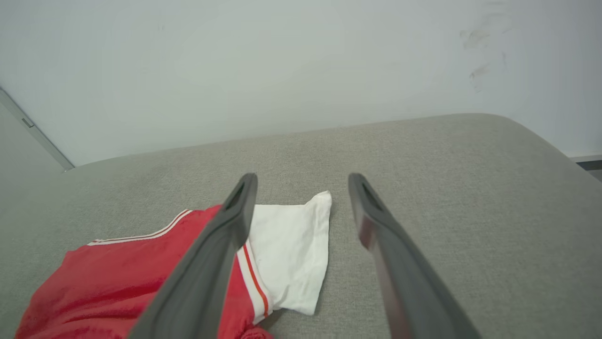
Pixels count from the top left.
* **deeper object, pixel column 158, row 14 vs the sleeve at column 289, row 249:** pixel column 158, row 14
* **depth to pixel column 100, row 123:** 73.9 cm
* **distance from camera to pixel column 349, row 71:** 57.9 cm
